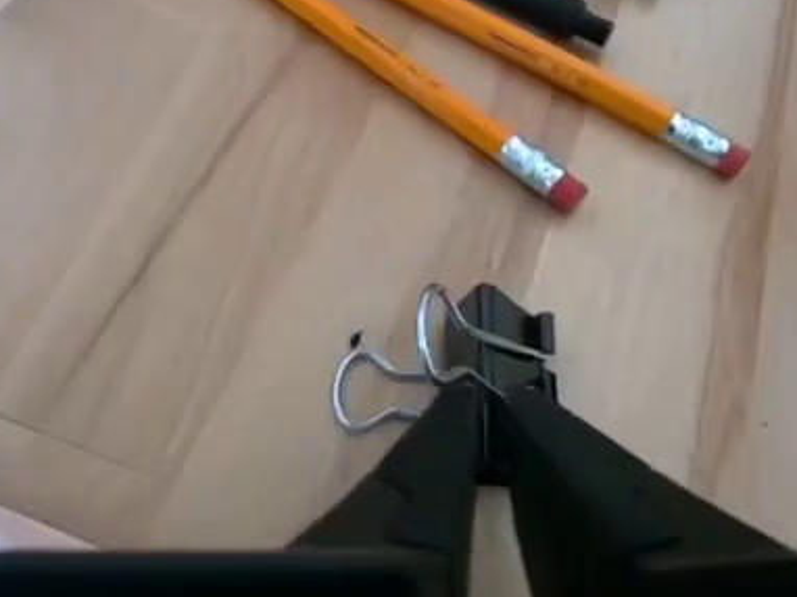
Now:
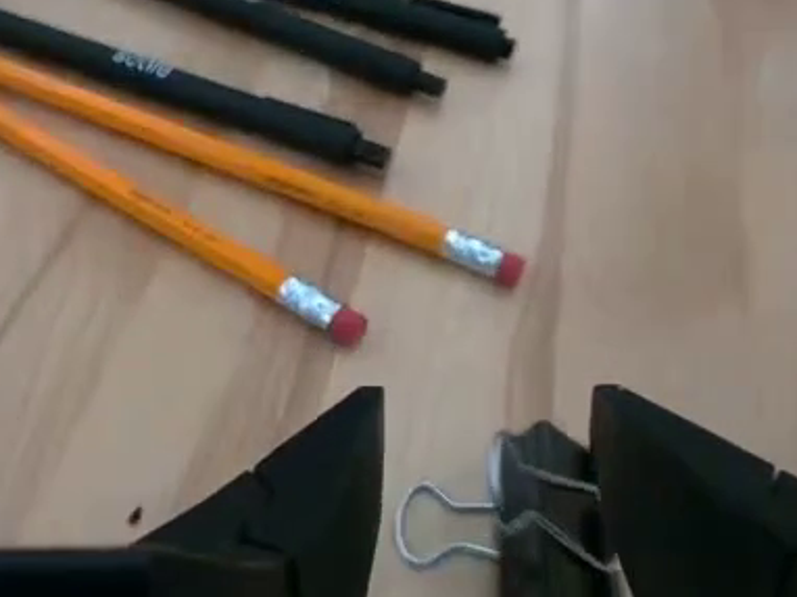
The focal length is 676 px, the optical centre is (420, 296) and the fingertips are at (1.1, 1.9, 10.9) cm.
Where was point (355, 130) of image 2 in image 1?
[578, 0]
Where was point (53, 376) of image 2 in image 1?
[273, 199]
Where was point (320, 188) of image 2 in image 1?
[546, 51]
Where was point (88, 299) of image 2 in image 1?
[305, 131]
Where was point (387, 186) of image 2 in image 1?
[603, 64]
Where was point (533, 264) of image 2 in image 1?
[752, 161]
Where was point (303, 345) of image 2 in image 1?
[517, 208]
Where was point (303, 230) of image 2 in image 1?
[518, 96]
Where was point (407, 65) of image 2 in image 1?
out of view
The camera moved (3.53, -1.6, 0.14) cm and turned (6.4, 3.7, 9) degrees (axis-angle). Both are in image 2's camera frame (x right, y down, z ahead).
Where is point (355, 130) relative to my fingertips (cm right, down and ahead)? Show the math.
Same point in image 1: (578, 0)
Lens distortion: small
With the camera's turn undone = (578, 0) rotated by (-6.4, -3.7, -9) degrees = (487, 72)
Shift in x = 487 - 355 = 132 px
Pixels from centre = 487 - 420 = 67 px
Depth = (focal length * move right - pixels from centre * move ahead) / shift = (676 * 3.53 - 67 * 0.14) / 132 = (2386.28 - 9.38) / 132 = 2376.9 / 132 = 18.0 cm
Right of the camera = (x - centre x) * depth / focal length = (355 - 420) * 18.0 / 676 = -1.7 cm
Down from the camera = (y - centre y) * depth / focal length = (130 - 296) * 18.0 / 676 = -4.4 cm
From the fingertips = (right, down, depth) - fingertips = (-1.7, -4.4, 18.0) - (1.1, 1.9, 10.9) = (-2.8, -6.3, 7.1) cm
Would the fingertips close on that exact spot? no
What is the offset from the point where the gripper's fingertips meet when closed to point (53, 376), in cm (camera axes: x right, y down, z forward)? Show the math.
Same point in image 1: (273, 199)
Lens distortion: small
With the camera's turn undone = (273, 199) rotated by (-6.4, -3.7, -9) degrees = (220, 302)
Shift in x = 220 - 53 = 167 px
Pixels from centre = 220 - 420 = -200 px
Depth = (focal length * move right - pixels from centre * move ahead) / shift = (676 * 3.53 - (-200) * 0.14) / 167 = (2386.28 - (-28)) / 167 = 2414.28 / 167 = 14.5 cm
Right of the camera = (x - centre x) * depth / focal length = (53 - 420) * 14.5 / 676 = -7.9 cm
Down from the camera = (y - centre y) * depth / focal length = (376 - 296) * 14.5 / 676 = 1.7 cm
From the fingertips = (right, down, depth) - fingertips = (-7.9, 1.7, 14.5) - (1.1, 1.9, 10.9) = (-9.0, -0.2, 3.6) cm
Would the fingertips close on that exact spot? no
